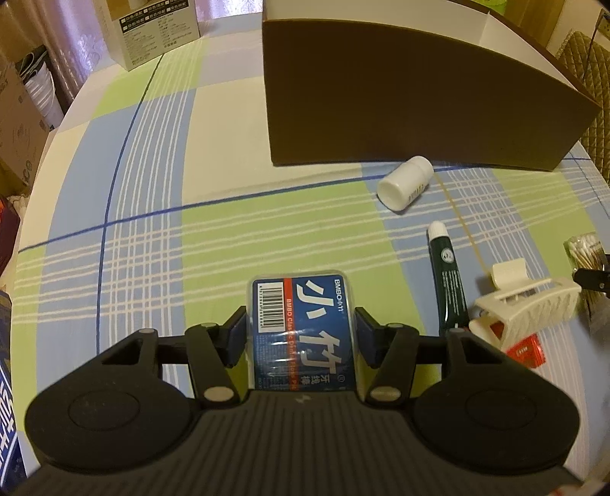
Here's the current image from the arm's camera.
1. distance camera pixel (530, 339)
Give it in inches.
5.2 inches.
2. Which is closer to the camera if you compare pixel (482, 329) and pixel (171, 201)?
I'd say pixel (482, 329).
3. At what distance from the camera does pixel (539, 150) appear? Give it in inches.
Looks like 8.3 inches.
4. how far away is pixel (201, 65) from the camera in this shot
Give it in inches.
I'd estimate 12.0 inches.
